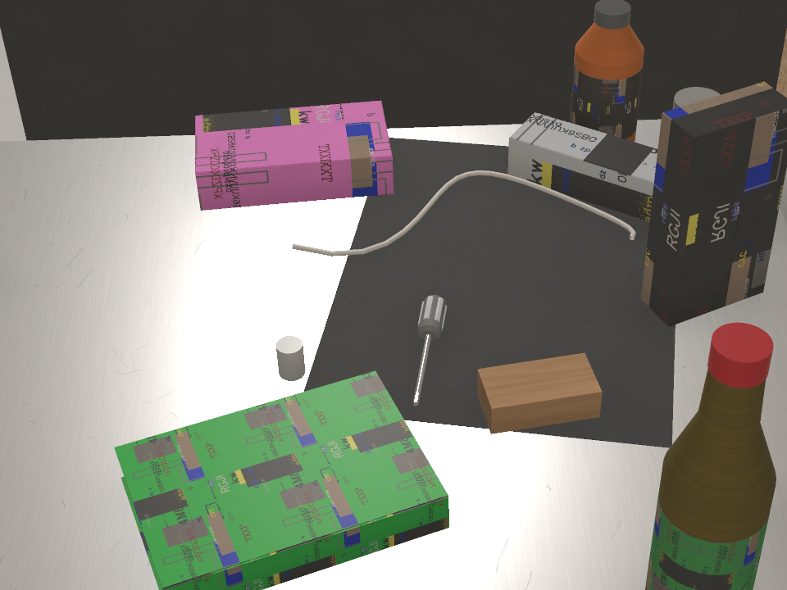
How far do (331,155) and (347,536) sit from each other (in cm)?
40.5

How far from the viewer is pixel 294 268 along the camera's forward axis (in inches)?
43.58

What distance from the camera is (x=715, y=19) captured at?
1.565m

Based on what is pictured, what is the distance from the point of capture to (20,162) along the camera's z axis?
123.6 cm

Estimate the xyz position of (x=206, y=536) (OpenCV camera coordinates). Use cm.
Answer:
(-11.6, 15.0, 85.3)

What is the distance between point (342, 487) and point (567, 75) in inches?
33.62

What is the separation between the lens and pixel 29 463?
3.108ft

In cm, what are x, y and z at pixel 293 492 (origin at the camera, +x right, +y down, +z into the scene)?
(-6.4, 12.7, 87.9)

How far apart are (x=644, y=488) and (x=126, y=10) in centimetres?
90.4

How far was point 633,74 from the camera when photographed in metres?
1.170

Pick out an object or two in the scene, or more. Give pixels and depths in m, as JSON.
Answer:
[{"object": "book", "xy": [281, 489], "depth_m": 0.881}, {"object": "cap", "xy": [290, 358], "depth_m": 0.990}]

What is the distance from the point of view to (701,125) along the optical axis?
94.1 centimetres

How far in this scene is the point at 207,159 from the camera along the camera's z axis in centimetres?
116.0

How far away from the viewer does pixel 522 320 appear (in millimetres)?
1049

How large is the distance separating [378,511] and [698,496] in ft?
0.743

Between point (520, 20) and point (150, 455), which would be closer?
point (150, 455)

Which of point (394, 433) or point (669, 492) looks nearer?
point (669, 492)

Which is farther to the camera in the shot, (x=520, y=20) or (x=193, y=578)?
(x=520, y=20)
